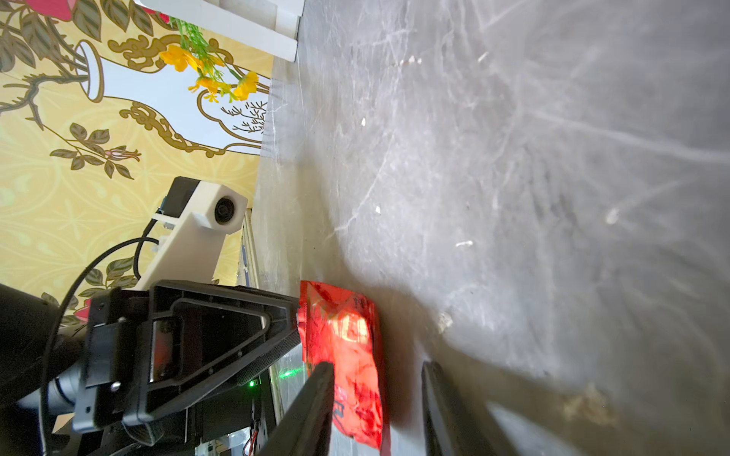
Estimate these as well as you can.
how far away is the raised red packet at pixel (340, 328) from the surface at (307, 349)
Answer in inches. My estimate is 1.6 inches.
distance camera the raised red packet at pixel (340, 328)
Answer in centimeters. Maybe 11.9 centimeters.
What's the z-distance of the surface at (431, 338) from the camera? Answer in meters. About 0.103 meters from the camera.
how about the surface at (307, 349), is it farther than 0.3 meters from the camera No.
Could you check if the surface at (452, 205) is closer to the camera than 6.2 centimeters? No.
